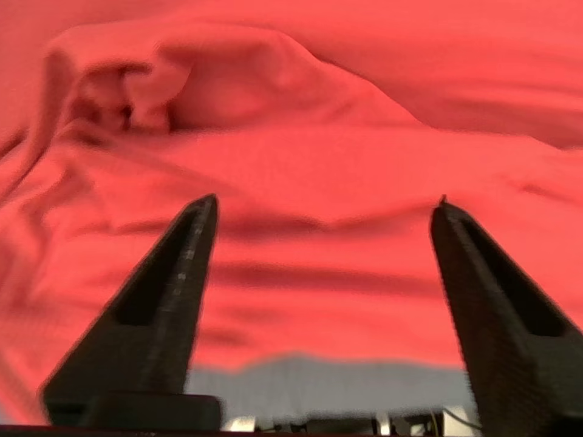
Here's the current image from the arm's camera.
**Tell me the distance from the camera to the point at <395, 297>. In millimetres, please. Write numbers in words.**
one hundred eighty-three millimetres

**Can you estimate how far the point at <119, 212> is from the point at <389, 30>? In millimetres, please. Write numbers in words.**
one hundred thirty-two millimetres

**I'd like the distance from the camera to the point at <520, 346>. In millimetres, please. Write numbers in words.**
seventy-five millimetres

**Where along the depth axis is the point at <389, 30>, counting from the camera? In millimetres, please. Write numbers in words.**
one hundred sixty-three millimetres

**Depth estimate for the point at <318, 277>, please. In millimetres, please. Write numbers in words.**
one hundred seventy-five millimetres

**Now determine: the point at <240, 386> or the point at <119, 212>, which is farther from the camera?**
the point at <240, 386>

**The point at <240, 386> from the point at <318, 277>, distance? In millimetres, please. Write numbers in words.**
seventy-five millimetres

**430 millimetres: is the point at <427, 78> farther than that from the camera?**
no

